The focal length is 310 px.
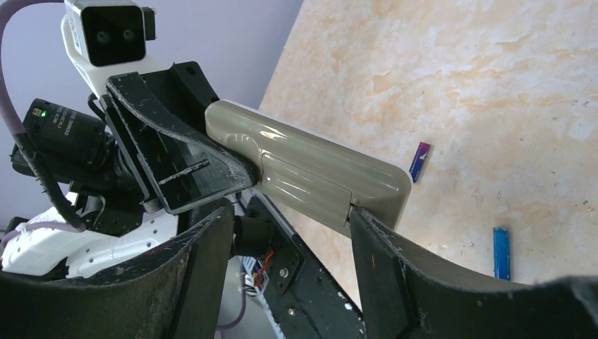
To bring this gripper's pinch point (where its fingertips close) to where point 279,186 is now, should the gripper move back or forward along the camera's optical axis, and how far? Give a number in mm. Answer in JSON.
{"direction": "forward", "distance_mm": 23}

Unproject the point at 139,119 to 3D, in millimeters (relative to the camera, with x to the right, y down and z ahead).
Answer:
(-102, -33, 193)

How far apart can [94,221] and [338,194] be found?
0.929 ft

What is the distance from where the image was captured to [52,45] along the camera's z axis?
0.52 meters

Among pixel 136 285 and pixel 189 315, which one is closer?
pixel 136 285

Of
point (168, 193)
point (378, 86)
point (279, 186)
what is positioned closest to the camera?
point (279, 186)

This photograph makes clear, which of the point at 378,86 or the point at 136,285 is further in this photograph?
the point at 378,86

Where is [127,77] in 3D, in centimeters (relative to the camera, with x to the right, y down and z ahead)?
(-11.4, -6.2, 20.0)

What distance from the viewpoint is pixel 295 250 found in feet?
1.45

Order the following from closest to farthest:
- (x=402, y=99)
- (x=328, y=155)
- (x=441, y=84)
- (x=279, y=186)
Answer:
(x=328, y=155), (x=279, y=186), (x=441, y=84), (x=402, y=99)

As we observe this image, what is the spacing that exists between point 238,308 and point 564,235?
48.2 cm

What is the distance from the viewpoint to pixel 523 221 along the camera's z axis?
236mm

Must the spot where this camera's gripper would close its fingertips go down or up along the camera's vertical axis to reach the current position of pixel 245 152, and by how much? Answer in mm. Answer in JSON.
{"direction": "up", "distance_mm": 32}

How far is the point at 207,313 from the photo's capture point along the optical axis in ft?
0.34

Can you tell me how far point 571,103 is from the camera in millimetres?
229

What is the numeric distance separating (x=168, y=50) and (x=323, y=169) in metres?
0.57

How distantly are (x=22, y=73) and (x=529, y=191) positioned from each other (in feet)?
2.41

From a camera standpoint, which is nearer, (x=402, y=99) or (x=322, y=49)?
(x=402, y=99)

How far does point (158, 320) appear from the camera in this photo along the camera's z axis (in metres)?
0.07

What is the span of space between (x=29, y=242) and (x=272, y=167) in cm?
38.4

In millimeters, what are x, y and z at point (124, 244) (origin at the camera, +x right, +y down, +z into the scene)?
(-243, 102, 421)

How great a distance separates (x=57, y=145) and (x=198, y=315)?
0.757 feet

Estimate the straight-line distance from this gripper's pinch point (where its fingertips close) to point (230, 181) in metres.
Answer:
0.05

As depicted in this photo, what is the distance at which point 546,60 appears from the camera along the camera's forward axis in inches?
9.82

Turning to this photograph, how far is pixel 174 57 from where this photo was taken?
1.996 feet

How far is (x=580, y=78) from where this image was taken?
22.8 cm

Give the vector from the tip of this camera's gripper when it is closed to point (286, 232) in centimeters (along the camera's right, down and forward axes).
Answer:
(-1.6, 7.4, 32.8)
